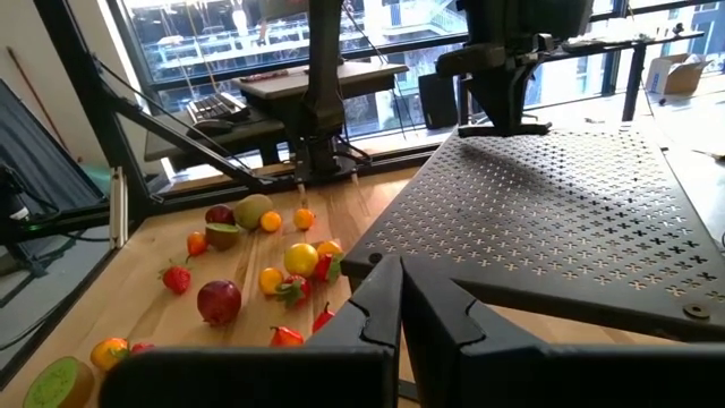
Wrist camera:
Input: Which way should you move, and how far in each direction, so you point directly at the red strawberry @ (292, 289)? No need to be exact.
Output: left by 4 inches; down by 7 inches
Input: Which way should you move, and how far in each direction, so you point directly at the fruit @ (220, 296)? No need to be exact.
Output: left by 7 inches; down by 7 inches
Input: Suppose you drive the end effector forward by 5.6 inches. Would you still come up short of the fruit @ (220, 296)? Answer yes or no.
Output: yes
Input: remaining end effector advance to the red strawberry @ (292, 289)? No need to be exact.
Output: 10 inches
